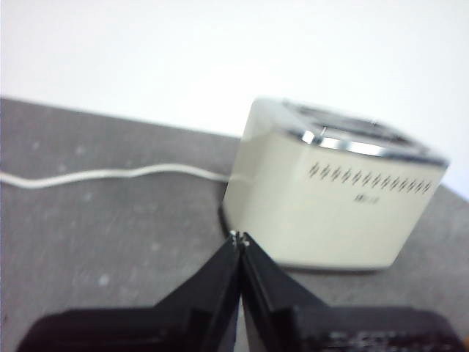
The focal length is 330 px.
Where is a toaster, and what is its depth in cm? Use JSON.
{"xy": [331, 188], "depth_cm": 36.0}
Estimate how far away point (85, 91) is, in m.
0.716
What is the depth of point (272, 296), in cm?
8.4
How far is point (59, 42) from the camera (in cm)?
65.9
